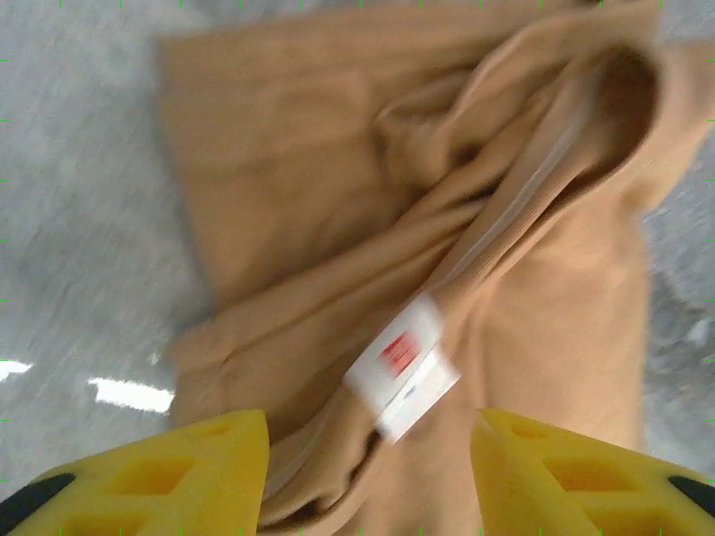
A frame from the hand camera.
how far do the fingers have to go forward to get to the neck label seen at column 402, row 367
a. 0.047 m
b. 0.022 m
b
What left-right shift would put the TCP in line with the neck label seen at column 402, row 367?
right: 0.009 m
